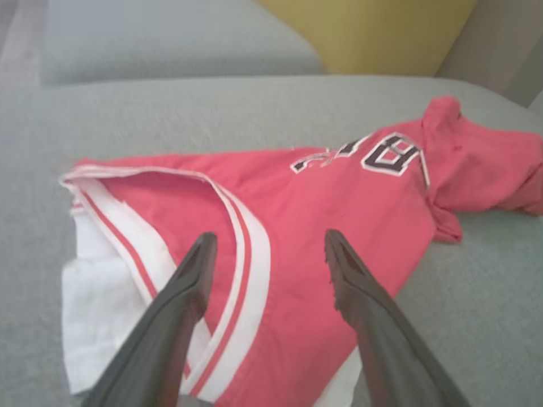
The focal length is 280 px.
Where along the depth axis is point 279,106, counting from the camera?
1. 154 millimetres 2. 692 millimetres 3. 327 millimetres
3. 327 millimetres
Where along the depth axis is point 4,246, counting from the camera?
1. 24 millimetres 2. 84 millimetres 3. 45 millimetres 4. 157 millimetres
4. 157 millimetres
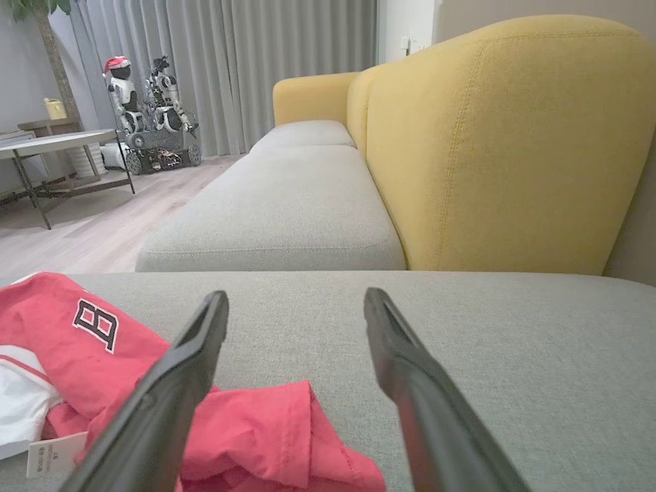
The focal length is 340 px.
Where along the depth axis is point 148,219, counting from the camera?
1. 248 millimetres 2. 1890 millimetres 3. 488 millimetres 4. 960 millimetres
2. 1890 millimetres
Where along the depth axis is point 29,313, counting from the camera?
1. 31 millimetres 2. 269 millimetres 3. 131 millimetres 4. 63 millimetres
2. 269 millimetres
